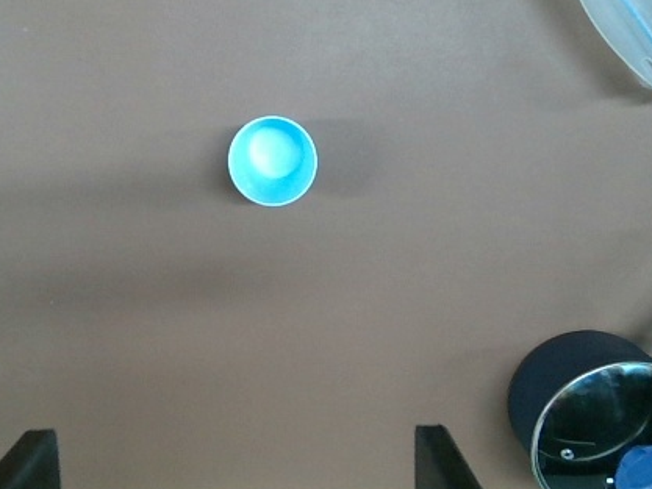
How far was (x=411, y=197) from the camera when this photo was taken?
61.0 centimetres

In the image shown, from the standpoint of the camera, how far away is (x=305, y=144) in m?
0.553

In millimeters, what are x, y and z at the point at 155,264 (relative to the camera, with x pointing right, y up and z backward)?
(-176, -21, -615)

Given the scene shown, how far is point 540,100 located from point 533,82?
19 mm

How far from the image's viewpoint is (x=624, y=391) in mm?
570

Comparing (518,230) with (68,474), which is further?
(68,474)

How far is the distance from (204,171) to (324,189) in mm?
121

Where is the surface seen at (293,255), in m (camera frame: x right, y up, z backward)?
(-0.035, -0.011, -0.620)

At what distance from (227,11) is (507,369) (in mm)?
464

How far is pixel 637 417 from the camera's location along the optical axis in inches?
22.48

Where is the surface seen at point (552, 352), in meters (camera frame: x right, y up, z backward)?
(0.226, -0.108, -0.631)

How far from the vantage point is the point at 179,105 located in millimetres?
576

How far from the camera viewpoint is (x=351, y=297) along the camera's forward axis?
0.633m

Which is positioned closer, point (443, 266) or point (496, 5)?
point (496, 5)

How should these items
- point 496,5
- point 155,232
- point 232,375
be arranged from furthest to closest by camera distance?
point 232,375 → point 155,232 → point 496,5

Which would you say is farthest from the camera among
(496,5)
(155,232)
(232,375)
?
(232,375)

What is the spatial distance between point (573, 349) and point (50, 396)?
547mm

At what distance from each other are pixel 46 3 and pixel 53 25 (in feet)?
0.069

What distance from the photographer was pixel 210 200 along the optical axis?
60.1cm

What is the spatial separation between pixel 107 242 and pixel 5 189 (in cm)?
11.5

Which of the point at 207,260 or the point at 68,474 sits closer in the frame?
the point at 207,260

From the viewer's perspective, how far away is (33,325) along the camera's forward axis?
0.624m

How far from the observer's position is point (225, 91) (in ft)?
1.885
